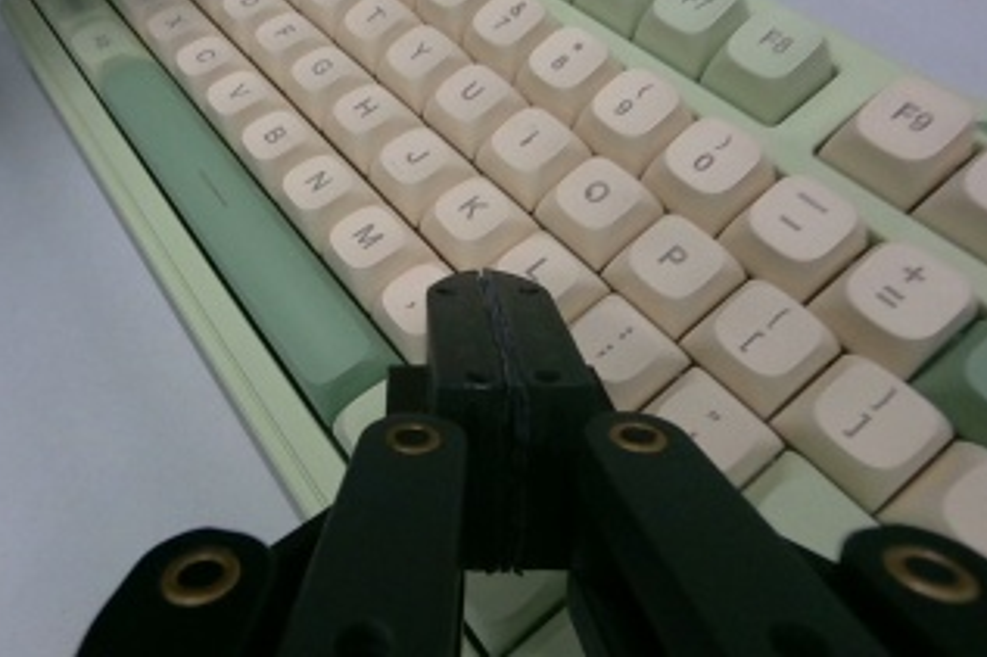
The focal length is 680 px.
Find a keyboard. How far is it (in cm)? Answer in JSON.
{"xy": [387, 98], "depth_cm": 15.2}
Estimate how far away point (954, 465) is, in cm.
9.3
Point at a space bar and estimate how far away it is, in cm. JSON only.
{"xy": [328, 347], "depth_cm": 12.4}
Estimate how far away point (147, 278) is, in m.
0.175
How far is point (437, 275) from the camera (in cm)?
12.7
